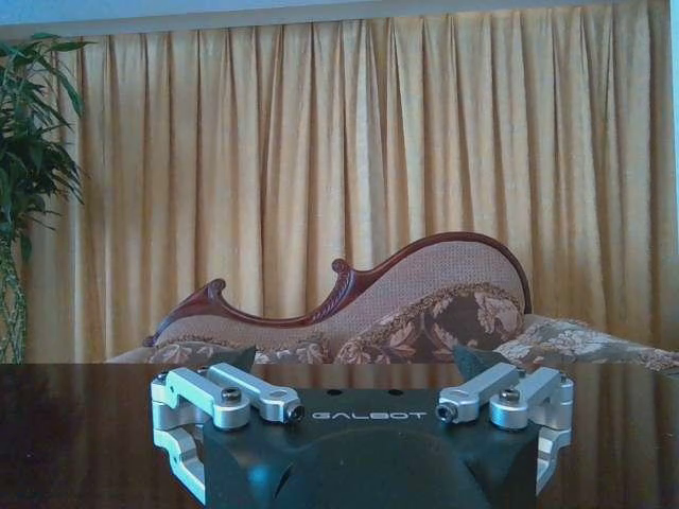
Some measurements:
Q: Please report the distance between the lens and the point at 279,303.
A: Looks like 242.1 cm.
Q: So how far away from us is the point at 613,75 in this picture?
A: The point at 613,75 sits about 231.0 cm away.
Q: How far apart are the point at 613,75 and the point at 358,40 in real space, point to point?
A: I'd say 145.0 cm.
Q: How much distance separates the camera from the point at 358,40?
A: Somewhere near 236.1 cm.
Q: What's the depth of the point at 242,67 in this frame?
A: That's 242.2 cm.
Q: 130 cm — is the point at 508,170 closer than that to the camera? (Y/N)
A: N
